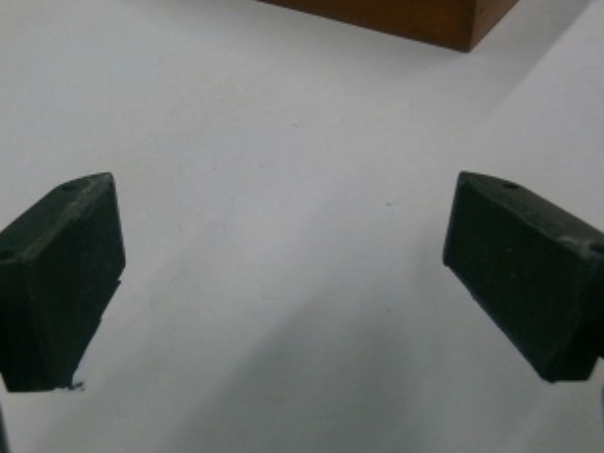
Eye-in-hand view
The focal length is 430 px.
The estimated depth of the surface at x=257, y=193 from the camera is 155 mm.
The estimated depth of the surface at x=483, y=391 from the camera is 107 mm.
The estimated depth of the surface at x=150, y=420 from the camera is 115 mm.
The estimated depth of the surface at x=175, y=91 from the camera is 203 mm.
